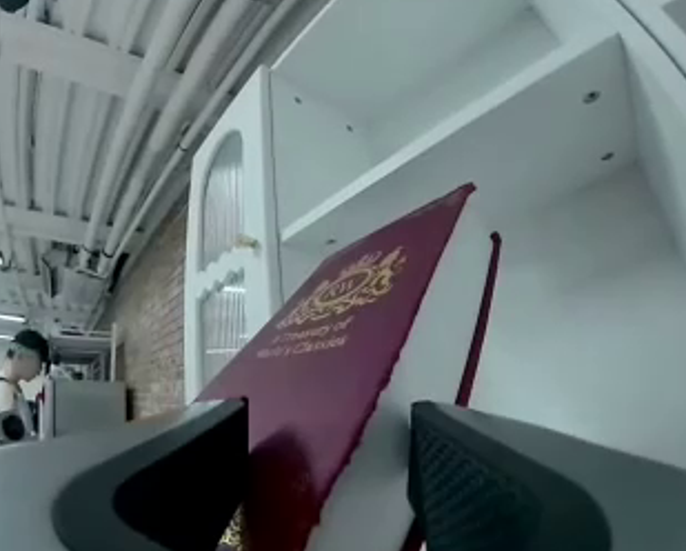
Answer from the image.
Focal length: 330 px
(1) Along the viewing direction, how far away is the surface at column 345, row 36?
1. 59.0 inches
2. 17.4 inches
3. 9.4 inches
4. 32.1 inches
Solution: 2
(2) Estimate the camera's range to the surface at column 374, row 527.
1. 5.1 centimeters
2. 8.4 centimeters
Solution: 2
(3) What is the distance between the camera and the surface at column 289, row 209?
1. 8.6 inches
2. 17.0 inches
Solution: 2
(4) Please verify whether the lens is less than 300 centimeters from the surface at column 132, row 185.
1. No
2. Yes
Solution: 2
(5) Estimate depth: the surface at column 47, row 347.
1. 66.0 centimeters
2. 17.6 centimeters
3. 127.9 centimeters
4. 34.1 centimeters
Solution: 3
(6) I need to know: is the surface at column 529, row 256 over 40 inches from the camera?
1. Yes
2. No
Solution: 2
